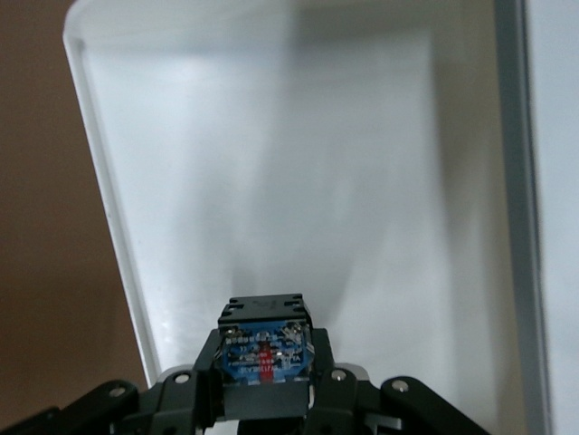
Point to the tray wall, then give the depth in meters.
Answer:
(108, 199), 0.203 meters

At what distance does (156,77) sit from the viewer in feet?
0.628

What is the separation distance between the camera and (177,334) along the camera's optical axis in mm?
223

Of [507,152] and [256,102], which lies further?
[256,102]

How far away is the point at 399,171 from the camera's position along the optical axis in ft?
0.652

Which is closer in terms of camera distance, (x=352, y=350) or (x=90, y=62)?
(x=90, y=62)

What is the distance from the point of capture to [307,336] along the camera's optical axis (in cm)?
13.2

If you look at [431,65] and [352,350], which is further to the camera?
[352,350]

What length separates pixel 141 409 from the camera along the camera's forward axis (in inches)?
4.23

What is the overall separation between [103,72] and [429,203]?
19.5 centimetres

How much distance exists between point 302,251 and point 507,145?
117 mm

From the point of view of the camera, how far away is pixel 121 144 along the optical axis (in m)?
0.199

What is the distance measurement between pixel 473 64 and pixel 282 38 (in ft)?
0.327

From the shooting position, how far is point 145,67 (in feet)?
0.620

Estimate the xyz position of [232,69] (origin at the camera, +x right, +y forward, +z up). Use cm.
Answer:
(-3.2, 19.0, 8.2)

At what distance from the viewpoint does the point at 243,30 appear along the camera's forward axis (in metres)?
0.183

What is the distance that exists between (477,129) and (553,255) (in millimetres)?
75

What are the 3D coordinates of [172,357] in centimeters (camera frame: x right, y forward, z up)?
(-7.7, 22.6, -9.0)
